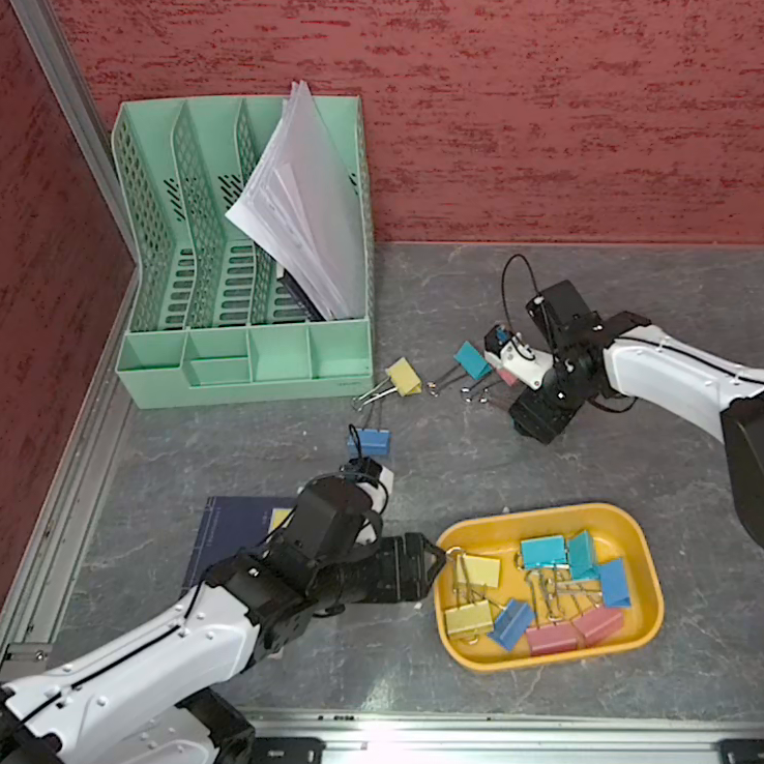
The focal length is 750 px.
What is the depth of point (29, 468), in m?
0.967
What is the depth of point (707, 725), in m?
0.807
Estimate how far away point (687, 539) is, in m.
0.924
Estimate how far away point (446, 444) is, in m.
1.005
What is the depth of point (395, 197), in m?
1.190
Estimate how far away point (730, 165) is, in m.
1.149
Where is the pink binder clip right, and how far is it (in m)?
(599, 625), 0.831 m
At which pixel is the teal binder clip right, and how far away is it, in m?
(583, 547), 0.886 m
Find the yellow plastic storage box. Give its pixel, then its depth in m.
(547, 587), 0.878 m
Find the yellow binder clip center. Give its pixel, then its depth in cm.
(464, 617), 83.5 cm
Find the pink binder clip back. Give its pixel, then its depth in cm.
(560, 637), 84.5 cm
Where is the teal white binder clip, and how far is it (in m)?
(537, 554), 0.891 m
